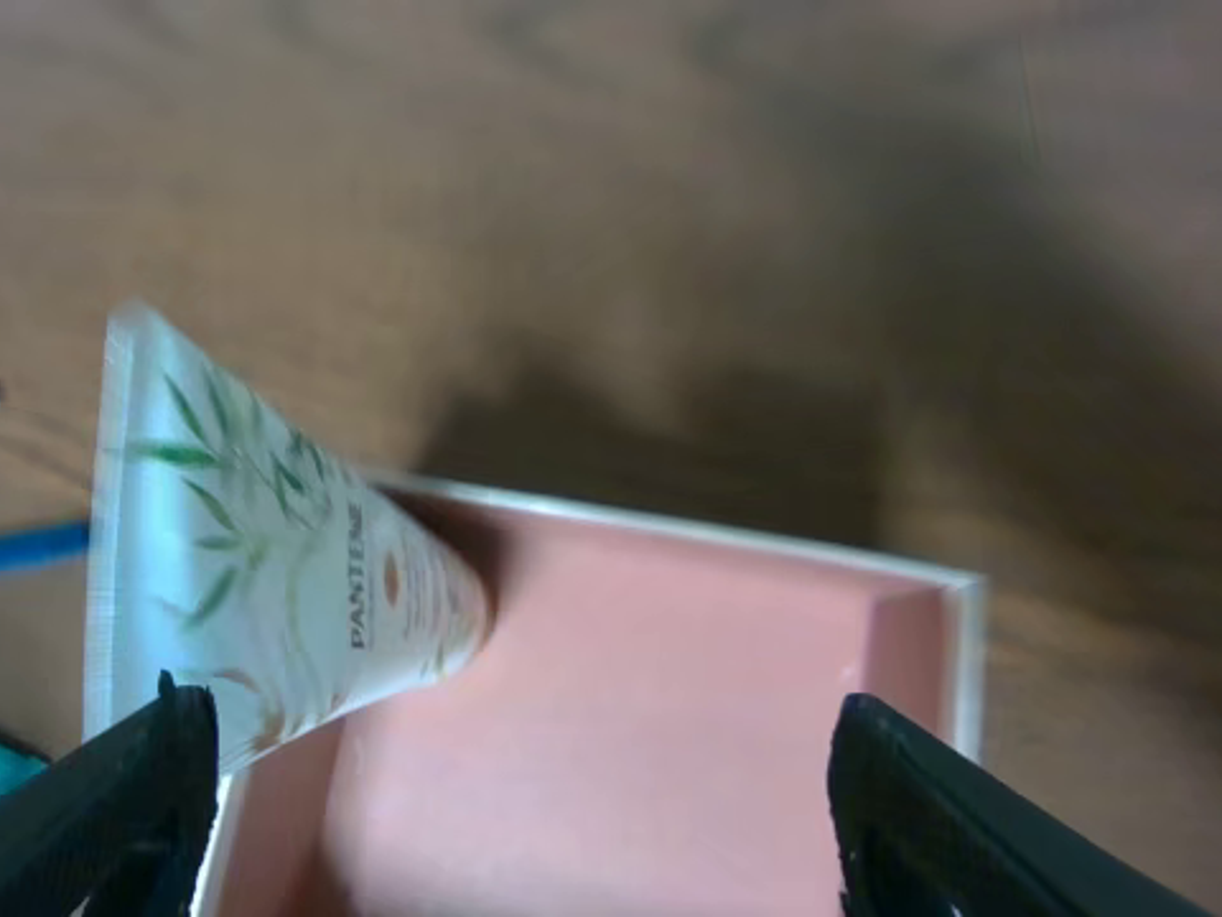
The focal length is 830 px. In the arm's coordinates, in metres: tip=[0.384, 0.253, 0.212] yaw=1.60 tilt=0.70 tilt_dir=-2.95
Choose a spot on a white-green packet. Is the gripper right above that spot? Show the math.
White-green packet: at (278, 589)
Spot straight below the gripper: (605, 703)
Offset right in the image ≈ -0.049 m
Offset up in the image ≈ 0.023 m
Image right, in the arm's axes = (cos(yaw), sin(yaw)) = (cos(1.60), sin(1.60)) = (-0.029, 1.000)
Image up, in the arm's axes = (-sin(yaw), cos(yaw)) = (-1.000, -0.029)
Move = offset right × image right + offset up × image up = -0.049 × (-0.029, 1.000) + 0.023 × (-1.000, -0.029) = (-0.022, -0.050) m
Target = tip + move = (0.384, 0.253) + (-0.022, -0.050) = (0.362, 0.203) m
Length of the move = √((-0.022)² + (-0.050)²) = 0.055 m
Lined up (within 0.02 m)? 0.055 ≥ 0.02, so no
